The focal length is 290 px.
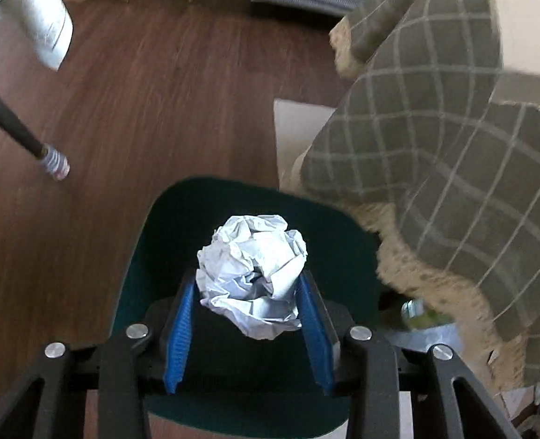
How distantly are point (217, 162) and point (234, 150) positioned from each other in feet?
0.18

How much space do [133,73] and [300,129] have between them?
0.50 metres

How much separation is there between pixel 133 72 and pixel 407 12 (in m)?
0.76

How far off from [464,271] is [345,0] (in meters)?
1.06

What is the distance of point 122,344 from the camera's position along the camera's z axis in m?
0.07

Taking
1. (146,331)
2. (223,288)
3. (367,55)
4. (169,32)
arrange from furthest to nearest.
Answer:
(169,32) → (367,55) → (223,288) → (146,331)

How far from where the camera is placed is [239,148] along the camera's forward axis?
0.64 meters

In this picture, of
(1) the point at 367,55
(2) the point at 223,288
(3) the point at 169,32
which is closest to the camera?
(2) the point at 223,288

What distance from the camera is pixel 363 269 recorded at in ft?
0.89

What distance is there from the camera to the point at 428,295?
0.663ft

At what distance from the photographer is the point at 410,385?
0.07 meters

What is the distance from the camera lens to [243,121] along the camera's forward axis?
67.5cm

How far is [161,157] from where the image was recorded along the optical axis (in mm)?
586

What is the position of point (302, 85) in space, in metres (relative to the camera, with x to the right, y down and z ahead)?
(0.102, -0.391, 0.779)

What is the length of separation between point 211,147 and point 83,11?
1003 millimetres

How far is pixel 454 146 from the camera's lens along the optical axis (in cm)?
16.7

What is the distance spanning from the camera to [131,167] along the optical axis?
560 millimetres

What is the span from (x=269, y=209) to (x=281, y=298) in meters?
0.19

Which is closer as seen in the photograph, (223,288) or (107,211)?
(223,288)

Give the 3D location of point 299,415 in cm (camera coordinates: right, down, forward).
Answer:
(2.7, 16.1, 19.6)

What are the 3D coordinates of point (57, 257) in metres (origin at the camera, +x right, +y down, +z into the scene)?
(-0.411, 0.081, 0.446)

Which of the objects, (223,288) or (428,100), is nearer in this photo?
(223,288)

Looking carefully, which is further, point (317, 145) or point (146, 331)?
point (317, 145)
